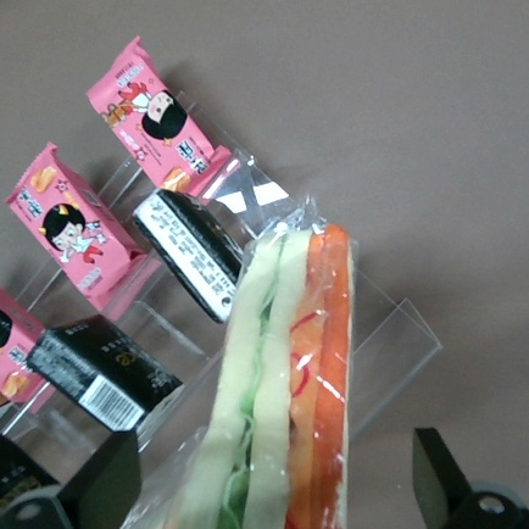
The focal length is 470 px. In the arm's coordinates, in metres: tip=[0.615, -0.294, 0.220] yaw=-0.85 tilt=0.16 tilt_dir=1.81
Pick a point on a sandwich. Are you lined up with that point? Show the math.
Sandwich: pixel (280, 383)
Going straight down, the gripper lands at: (282, 429)
Offset right in the image ≈ -0.002 m
Offset up in the image ≈ 0.013 m
Image right, in the arm's axes = (cos(yaw), sin(yaw)) = (cos(-0.85), sin(-0.85)) = (0.660, -0.751)
Image up, in the arm's axes = (-sin(yaw), cos(yaw)) = (0.751, 0.660)
Move = offset right × image right + offset up × image up = -0.002 × (0.660, -0.751) + 0.013 × (0.751, 0.660) = (0.008, 0.010) m
Target = tip + move = (0.615, -0.294) + (0.008, 0.010) = (0.623, -0.284) m
Distance to move = √(0.008² + 0.010²) = 0.013 m
Lined up (within 0.02 m)? 0.013 < 0.02, so yes
